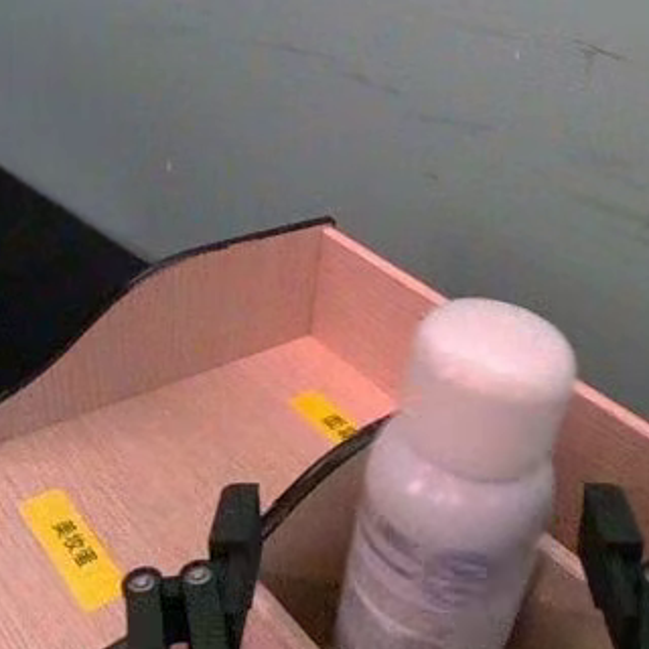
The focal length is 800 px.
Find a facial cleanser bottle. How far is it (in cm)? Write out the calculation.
Position in the image: (455, 479)
Opposite edges: (363, 473), (549, 513)
Span in the image = √((549 - 363)² + (513 - 473)²) = 190 px
Real span ≈ 4.2 cm
Distance = focal length · real span / span in the image = 800 · 4.2 / 190 = 17.7 cm
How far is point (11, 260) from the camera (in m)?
0.55
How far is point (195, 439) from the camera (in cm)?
29.1
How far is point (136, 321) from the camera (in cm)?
29.3
